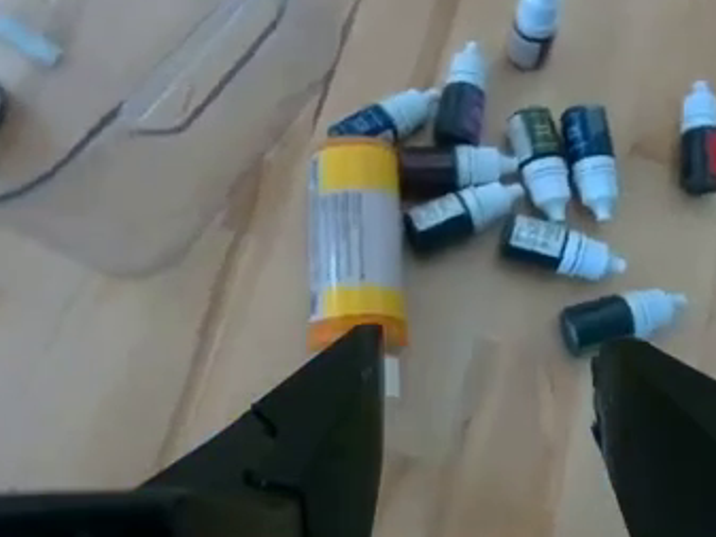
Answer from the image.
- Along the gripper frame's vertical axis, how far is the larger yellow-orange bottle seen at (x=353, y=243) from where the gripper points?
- 2.9cm down
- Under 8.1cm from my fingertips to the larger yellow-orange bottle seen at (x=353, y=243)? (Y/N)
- N
